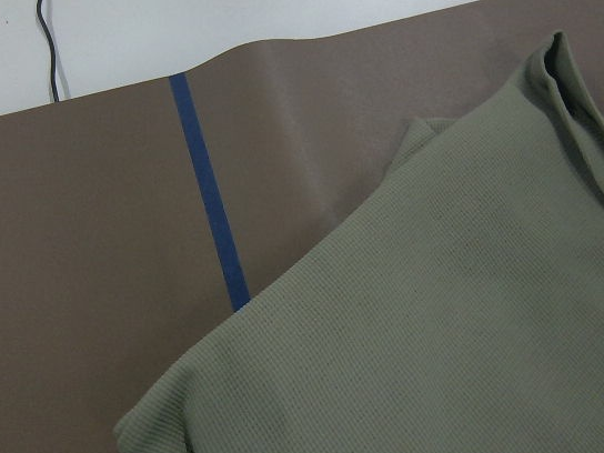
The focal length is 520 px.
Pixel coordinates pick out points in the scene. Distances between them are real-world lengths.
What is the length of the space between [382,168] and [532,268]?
9.7 cm

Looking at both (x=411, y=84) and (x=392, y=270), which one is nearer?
(x=392, y=270)

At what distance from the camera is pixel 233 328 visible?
246mm

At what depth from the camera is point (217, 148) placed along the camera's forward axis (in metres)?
0.30

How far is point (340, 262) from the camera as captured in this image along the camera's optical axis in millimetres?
269

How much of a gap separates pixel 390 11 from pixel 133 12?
9.21 inches

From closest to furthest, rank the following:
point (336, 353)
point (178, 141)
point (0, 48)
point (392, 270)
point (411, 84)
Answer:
1. point (336, 353)
2. point (392, 270)
3. point (178, 141)
4. point (411, 84)
5. point (0, 48)

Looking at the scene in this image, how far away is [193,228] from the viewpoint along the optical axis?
0.927ft

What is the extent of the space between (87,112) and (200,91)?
0.226ft

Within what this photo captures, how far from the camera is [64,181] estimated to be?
0.953ft

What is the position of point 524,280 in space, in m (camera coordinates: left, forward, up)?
(-0.118, 0.277, -0.029)

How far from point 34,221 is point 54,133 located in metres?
0.06

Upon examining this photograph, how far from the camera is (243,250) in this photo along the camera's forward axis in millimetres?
279

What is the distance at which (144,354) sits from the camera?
25.6 cm

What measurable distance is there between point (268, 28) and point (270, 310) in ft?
1.00

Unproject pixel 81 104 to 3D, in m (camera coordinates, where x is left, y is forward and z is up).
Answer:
(0.134, 0.310, 0.074)

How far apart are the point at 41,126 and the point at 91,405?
167 mm

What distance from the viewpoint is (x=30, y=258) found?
273 millimetres

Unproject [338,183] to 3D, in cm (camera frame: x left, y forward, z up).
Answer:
(-2.1, 29.6, 2.4)

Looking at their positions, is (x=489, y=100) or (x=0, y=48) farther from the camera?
(x=0, y=48)

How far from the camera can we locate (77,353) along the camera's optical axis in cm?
25.5

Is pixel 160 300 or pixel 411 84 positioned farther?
pixel 411 84

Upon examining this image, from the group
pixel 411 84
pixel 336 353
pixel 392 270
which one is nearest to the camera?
pixel 336 353
